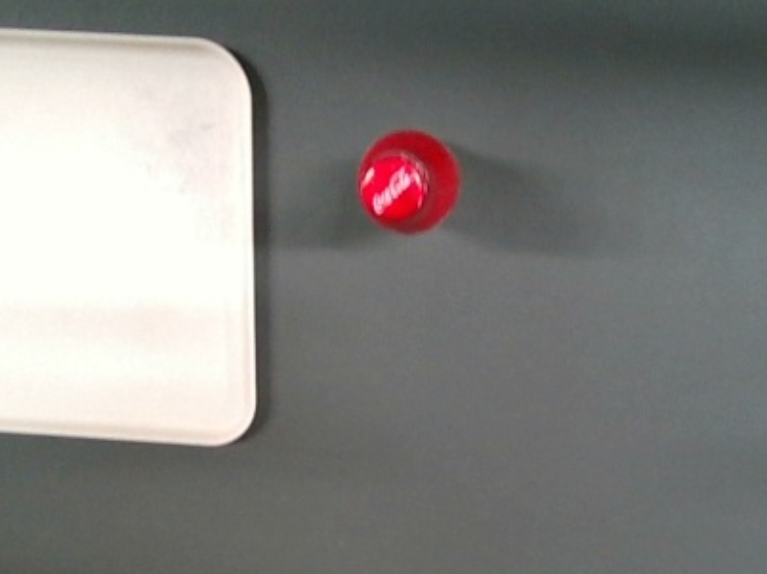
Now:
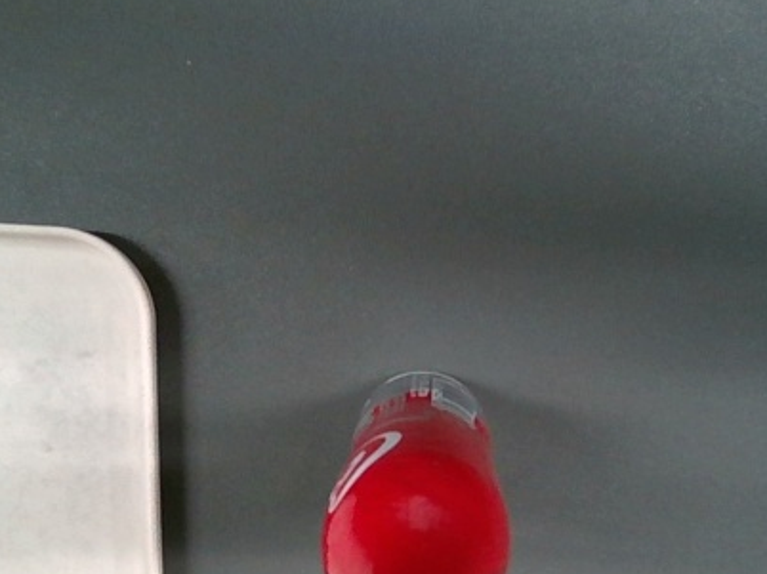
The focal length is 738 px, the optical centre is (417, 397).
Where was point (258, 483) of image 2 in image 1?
[318, 215]
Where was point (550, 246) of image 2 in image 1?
[507, 49]
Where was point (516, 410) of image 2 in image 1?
[486, 164]
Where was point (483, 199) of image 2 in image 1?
[464, 17]
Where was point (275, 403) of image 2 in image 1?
[329, 159]
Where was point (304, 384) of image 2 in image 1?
[348, 145]
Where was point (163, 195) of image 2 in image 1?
[258, 16]
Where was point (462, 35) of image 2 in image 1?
out of view
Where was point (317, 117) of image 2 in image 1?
out of view
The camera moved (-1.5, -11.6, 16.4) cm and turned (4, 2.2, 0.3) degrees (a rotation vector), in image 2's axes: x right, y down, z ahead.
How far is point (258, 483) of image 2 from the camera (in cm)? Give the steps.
Match in image 1: (318, 215)
Lens distortion: small
With the camera's turn undone = (318, 215) rotated by (-4, -2.2, -0.3) degrees = (290, 269)
Parallax in y = 269 − 483 = -214 px
Pixels from centre = 269 − 397 = -128 px
Depth = (focal length × move down − pixels from centre × move ahead) / parallax = (738 × (-11.6) − (-128) × 16.4) / (-214) = (-8560.8 − (-2099.2)) / (-214) = -6461.6 / (-214) = 30.2 cm
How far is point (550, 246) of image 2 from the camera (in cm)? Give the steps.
Match in image 1: (507, 49)
Lens distortion: small
With the camera's turn undone = (507, 49) rotated by (-4, -2.2, -0.3) degrees = (474, 111)
Parallax in y = 111 − 246 = -135 px
Pixels from centre = 111 − 397 = -286 px
Depth = (focal length × move down − pixels from centre × move ahead) / parallax = (738 × (-11.6) − (-286) × 16.4) / (-135) = (-8560.8 − (-4690.4)) / (-135) = -3870.4 / (-135) = 28.7 cm
